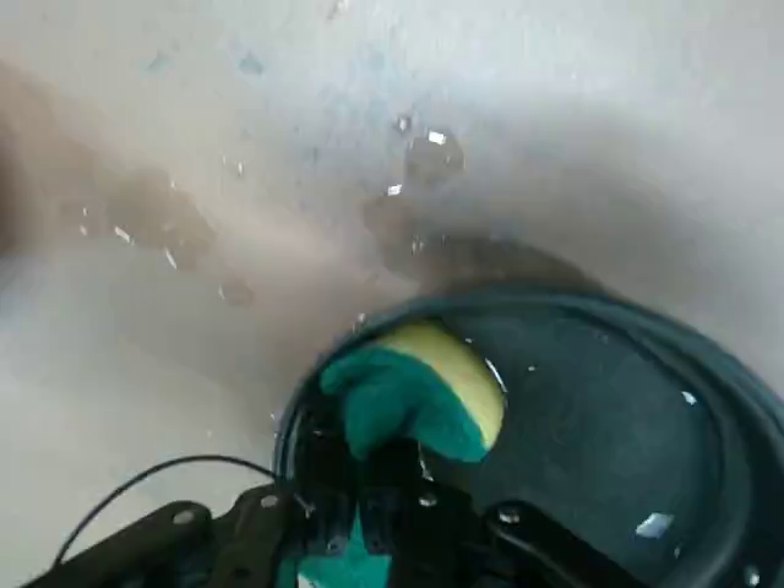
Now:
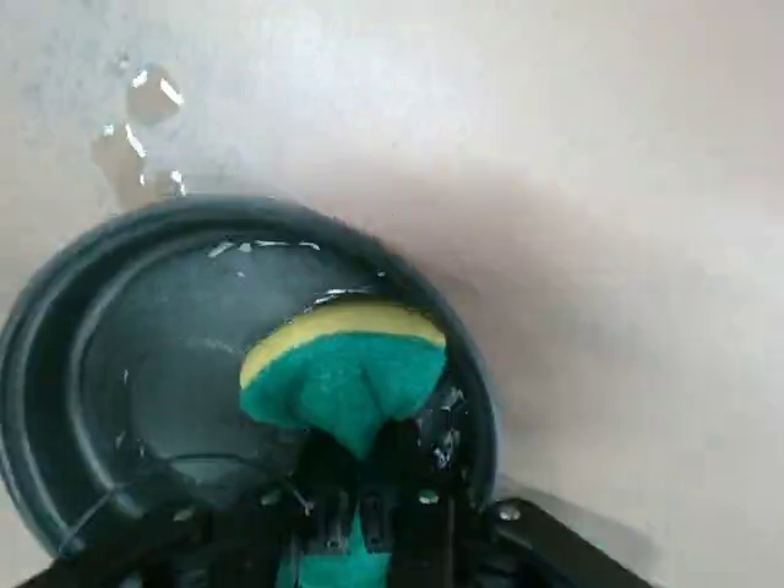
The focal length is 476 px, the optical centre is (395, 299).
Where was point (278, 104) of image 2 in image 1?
[573, 166]
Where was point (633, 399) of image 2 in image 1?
out of view
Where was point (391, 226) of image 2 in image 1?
[685, 296]
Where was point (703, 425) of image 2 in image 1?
out of view
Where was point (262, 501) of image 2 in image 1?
on the gripper
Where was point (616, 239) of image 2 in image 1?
out of view
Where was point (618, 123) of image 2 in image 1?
out of view
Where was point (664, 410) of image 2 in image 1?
out of view
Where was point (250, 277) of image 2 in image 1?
moved
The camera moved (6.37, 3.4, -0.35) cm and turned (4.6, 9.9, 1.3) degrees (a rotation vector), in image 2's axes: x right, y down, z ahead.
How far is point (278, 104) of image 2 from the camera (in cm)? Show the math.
In image 1: (573, 166)
Lens distortion: small
With the camera's turn undone = (573, 166) rotated by (-4.6, -9.9, -1.3) degrees = (479, 209)
Parallax in x = 479 - 278 = 201 px
Pixels from centre = 479 - 395 = 84 px
Depth = (focal length × move right - pixels from centre × move ahead) / parallax = (476 × 6.37 - 84 × (-0.35)) / 201 = (3032.12 - (-29.4)) / 201 = 3061.52 / 201 = 15.2 cm
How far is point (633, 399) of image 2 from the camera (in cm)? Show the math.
In image 1: out of view, so can't triangulate
Depth by eye ≈ 17.1 cm
